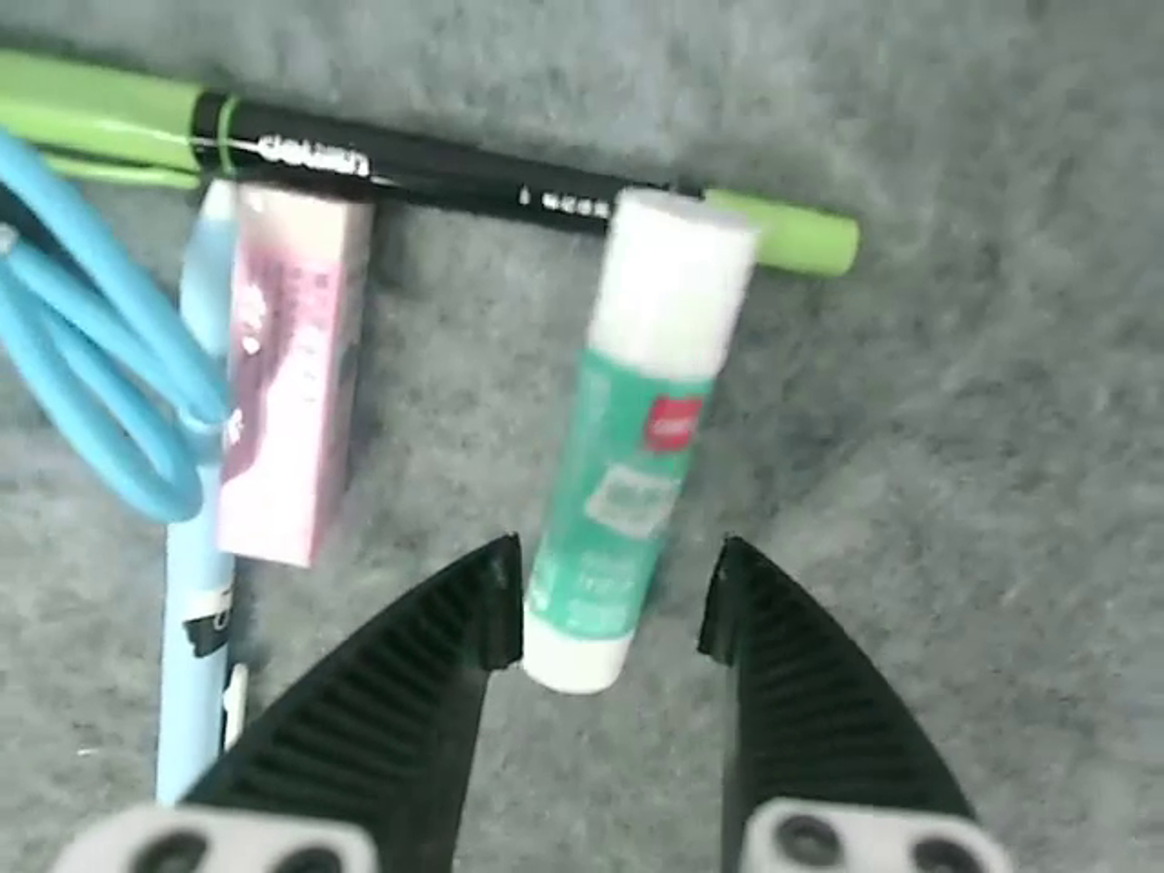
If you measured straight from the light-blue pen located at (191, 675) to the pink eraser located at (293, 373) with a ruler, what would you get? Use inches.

2.8 in

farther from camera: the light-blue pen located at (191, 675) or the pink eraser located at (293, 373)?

the light-blue pen

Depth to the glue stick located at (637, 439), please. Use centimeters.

12.5 cm

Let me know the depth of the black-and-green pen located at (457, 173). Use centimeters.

13.2 cm

